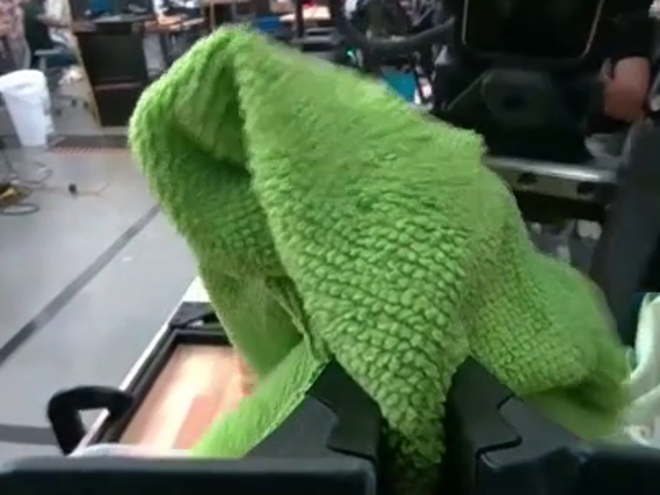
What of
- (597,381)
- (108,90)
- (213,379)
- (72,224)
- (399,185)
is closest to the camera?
(399,185)

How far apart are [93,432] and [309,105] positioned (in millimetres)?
605

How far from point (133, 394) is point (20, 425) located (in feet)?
5.093

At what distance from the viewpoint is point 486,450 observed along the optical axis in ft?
0.193

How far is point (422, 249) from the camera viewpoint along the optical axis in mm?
83

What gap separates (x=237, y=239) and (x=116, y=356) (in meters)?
2.288

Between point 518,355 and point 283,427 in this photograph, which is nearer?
point 283,427

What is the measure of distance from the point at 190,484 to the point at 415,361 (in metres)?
0.048

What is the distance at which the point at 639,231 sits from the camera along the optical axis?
148 millimetres

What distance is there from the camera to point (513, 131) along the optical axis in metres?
0.185

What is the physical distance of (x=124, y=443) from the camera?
0.587m

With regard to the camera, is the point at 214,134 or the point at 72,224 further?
the point at 72,224

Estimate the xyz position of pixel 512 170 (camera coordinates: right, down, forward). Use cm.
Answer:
(6.4, -2.7, 18.5)

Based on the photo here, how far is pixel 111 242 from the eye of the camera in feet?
10.323

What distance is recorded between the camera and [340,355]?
0.080m

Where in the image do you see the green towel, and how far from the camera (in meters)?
(417,373), 0.078 meters

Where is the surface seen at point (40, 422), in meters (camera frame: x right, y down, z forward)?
(-1.019, 0.616, 1.862)

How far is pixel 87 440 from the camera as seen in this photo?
576mm
